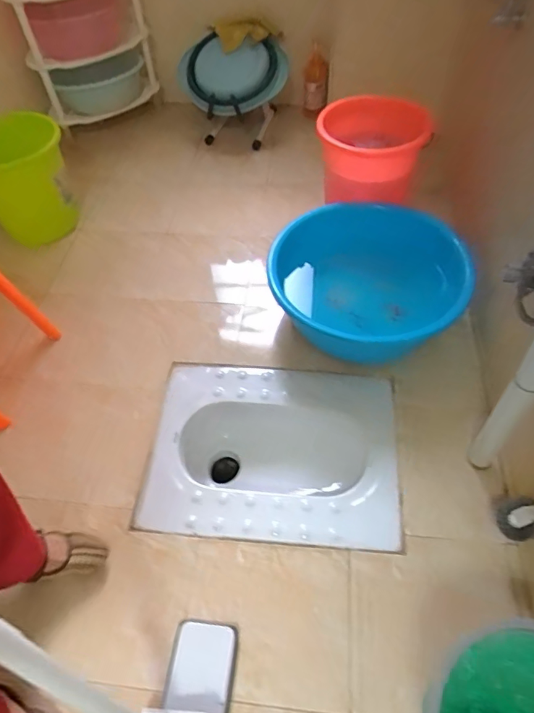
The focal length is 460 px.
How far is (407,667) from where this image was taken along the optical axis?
2.549 feet

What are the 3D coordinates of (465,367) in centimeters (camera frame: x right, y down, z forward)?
(48.4, 2.8, 112.7)

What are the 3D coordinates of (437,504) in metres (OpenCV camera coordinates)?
(0.348, 0.303, 0.946)

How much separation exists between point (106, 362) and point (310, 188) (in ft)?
3.043

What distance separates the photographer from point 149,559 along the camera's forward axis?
35.62 inches

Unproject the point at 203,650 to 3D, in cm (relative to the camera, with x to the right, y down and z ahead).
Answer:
(-10.9, 50.6, 79.8)

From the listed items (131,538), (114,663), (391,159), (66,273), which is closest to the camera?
(114,663)

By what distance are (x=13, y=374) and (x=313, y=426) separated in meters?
0.782

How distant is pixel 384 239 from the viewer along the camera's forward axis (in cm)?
126.7

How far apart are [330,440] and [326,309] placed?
14.80 inches

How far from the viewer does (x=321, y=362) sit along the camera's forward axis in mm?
1183

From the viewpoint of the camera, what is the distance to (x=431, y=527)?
0.919 metres

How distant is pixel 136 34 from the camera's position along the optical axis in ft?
5.531

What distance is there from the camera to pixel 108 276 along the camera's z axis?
1.374 m

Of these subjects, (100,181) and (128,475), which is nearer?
(128,475)

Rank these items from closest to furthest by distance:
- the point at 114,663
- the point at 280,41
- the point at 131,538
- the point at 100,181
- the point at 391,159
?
1. the point at 114,663
2. the point at 131,538
3. the point at 391,159
4. the point at 280,41
5. the point at 100,181

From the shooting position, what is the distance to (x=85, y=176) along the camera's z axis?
76.37 inches

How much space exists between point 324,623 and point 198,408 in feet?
1.738

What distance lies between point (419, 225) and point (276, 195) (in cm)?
63.4

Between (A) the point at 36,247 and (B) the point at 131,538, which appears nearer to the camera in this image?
(B) the point at 131,538

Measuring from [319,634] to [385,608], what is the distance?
0.128 metres

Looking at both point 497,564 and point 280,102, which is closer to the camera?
point 497,564

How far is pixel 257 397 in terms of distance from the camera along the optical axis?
1135mm
